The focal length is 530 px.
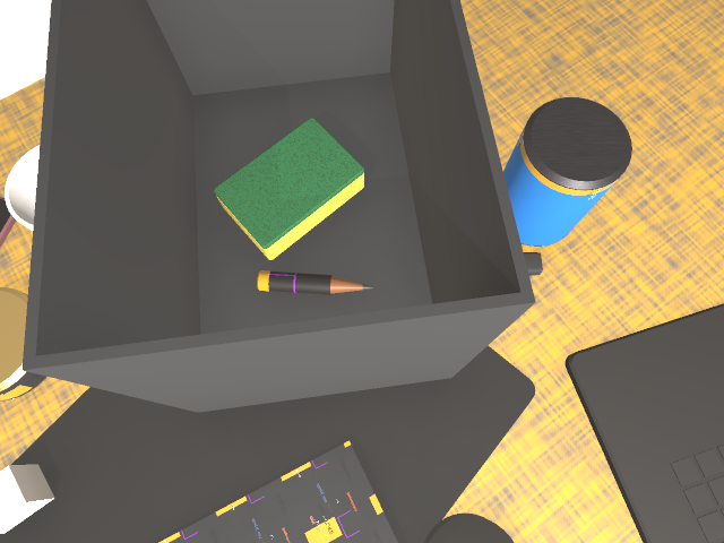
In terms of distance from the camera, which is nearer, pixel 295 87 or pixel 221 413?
pixel 221 413

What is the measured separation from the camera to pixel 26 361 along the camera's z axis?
201 millimetres

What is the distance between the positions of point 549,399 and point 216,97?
0.400 meters

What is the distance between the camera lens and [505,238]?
0.220m

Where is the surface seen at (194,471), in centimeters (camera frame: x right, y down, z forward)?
(-12.6, 15.0, 39.4)

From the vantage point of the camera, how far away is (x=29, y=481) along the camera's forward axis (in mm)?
374

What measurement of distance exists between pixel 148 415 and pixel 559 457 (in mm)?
316

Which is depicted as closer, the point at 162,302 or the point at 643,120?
the point at 162,302

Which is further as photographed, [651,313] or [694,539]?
[651,313]

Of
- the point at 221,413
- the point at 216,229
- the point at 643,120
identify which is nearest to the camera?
the point at 221,413

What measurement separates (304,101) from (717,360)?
41.2cm

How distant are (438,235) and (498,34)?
0.911 ft

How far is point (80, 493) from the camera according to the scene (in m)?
0.390

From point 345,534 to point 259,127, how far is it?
1.152 feet

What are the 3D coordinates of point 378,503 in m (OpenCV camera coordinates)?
(0.012, 0.166, 0.376)

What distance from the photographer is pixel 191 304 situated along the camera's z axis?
411mm

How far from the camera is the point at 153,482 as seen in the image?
39.2cm

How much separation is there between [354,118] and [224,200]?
0.149 metres

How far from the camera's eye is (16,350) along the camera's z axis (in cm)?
39.1

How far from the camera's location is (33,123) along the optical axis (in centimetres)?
49.7

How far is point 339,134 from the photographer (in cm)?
48.6

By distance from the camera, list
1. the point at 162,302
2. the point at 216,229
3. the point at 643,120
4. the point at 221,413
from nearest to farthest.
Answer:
1. the point at 162,302
2. the point at 221,413
3. the point at 216,229
4. the point at 643,120

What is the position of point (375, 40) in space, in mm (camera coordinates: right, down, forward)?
(12, -205, 466)
